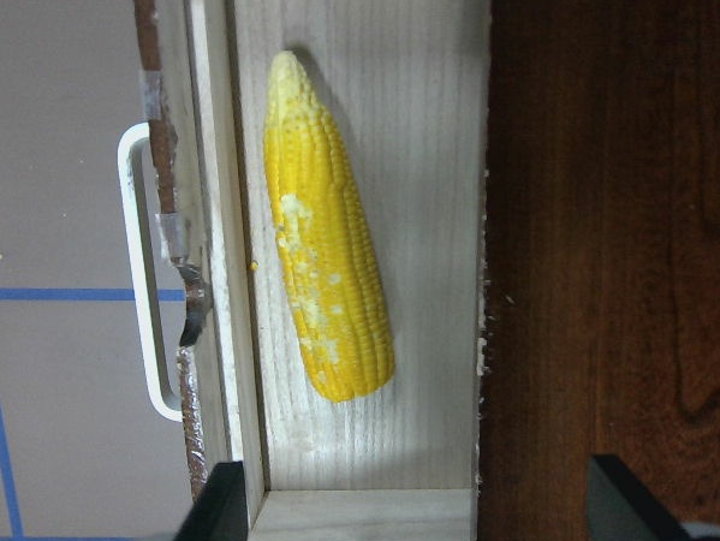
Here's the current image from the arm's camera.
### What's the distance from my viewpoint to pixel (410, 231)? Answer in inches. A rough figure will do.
13 inches.

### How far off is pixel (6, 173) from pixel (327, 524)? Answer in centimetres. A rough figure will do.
35 centimetres.

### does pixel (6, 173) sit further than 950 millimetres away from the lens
No.

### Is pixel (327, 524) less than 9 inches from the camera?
No.

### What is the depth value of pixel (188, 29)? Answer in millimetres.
257 millimetres.

